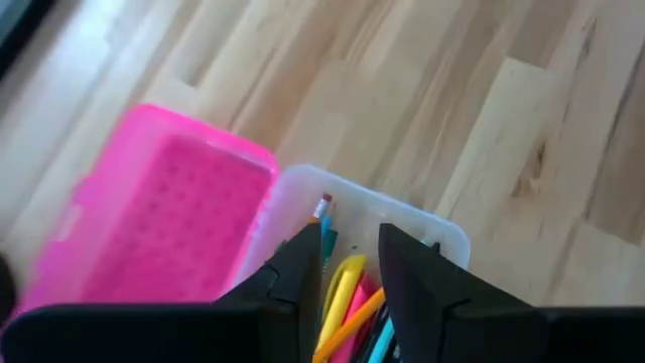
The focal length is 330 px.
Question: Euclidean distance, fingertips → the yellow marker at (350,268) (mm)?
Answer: 128 millimeters

